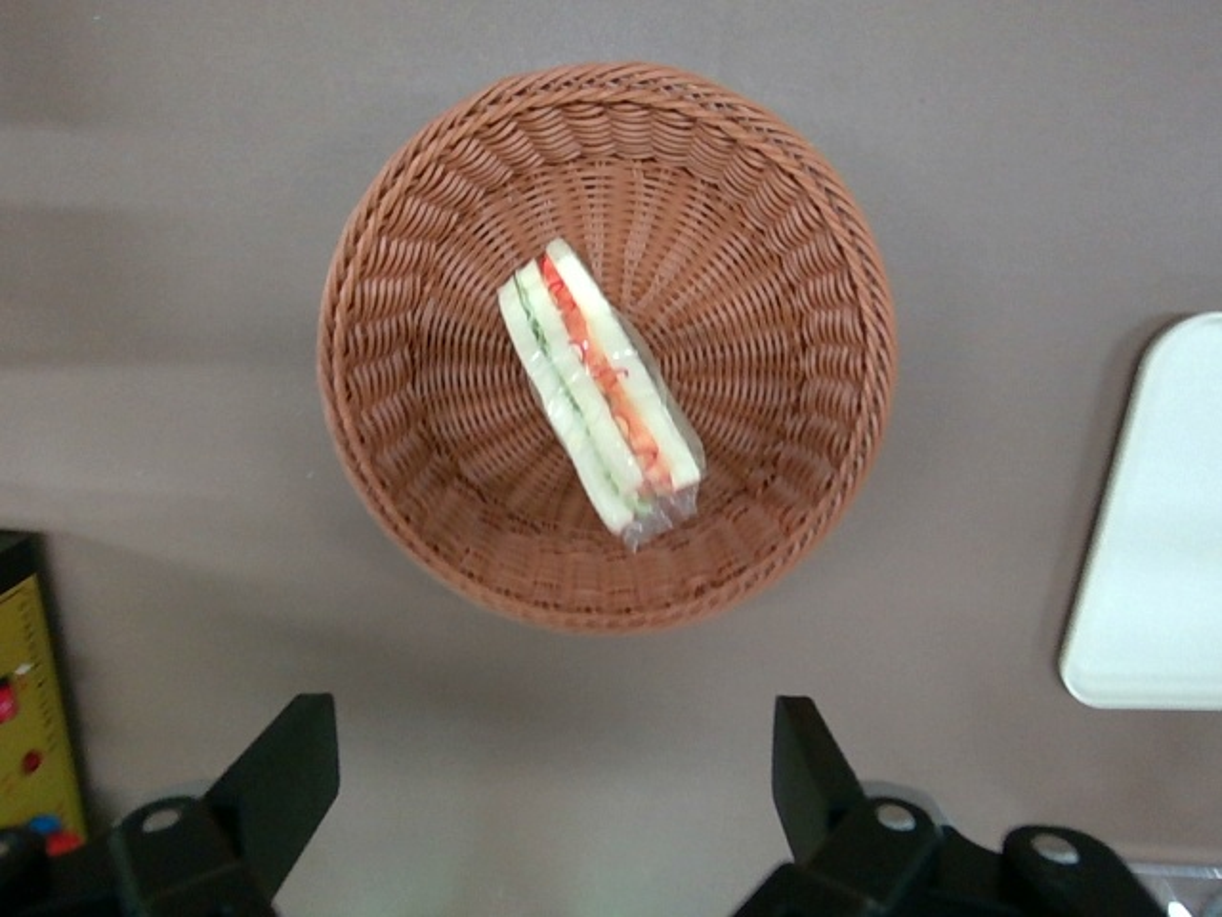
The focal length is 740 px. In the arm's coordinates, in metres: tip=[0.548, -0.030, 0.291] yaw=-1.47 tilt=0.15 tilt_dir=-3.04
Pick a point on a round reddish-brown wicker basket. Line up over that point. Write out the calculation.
Round reddish-brown wicker basket: pixel (421, 516)
Spot straight below the gripper: (586, 463)
Error right in the picture ≈ -0.097 m
Error up in the picture ≈ -0.053 m
Picture right, in the arm's axes = (cos(yaw), sin(yaw)) = (cos(-1.47), sin(-1.47)) = (0.101, -0.995)
Picture up, in the arm's axes = (-sin(yaw), cos(yaw)) = (0.995, 0.101)
Move = error right * picture right + error up * picture up = -0.097 * (0.101, -0.995) + (-0.053) * (0.995, 0.101) = (-0.063, 0.091) m
New position = tip + move = (0.548, -0.030) + (-0.063, 0.091) = (0.485, 0.061) m
Distance to move = sqrt((-0.063)^2 + 0.091^2) = 0.111 m
Lined up before the move (within 0.02 m)? 0.111 >= 0.02, so no
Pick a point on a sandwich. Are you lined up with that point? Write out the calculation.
Sandwich: pixel (598, 411)
Spot straight below the gripper: (586, 463)
Error right in the picture ≈ 0.005 m
Error up in the picture ≈ 0.022 m
Picture right, in the arm's axes = (cos(yaw), sin(yaw)) = (cos(-1.47), sin(-1.47)) = (0.101, -0.995)
Picture up, in the arm's axes = (-sin(yaw), cos(yaw)) = (0.995, 0.101)
Move = error right * picture right + error up * picture up = 0.005 * (0.101, -0.995) + 0.022 * (0.995, 0.101) = (0.022, -0.003) m
New position = tip + move = (0.548, -0.030) + (0.022, -0.003) = (0.570, -0.033) m
Distance to move = sqrt(0.022^2 + (-0.003)^2) = 0.022 m
Lined up (within 0.02 m)? 0.022 >= 0.02, so no
